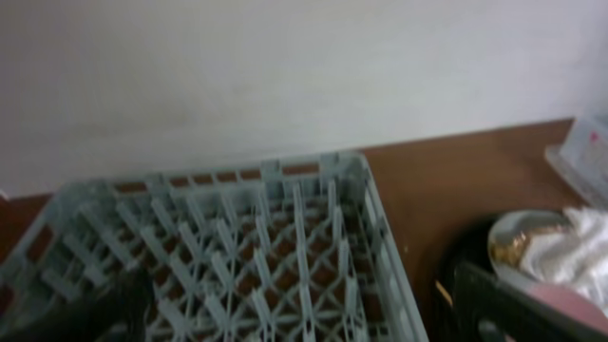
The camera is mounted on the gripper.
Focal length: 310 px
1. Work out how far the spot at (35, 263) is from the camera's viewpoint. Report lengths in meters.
0.418 m
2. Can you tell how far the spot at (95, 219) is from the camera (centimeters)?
50.9 cm
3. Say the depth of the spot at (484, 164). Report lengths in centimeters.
59.7 cm
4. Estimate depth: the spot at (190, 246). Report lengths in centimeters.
44.0 cm
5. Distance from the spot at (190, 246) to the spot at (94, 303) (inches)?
15.5 in
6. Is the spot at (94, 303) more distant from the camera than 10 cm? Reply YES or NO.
NO
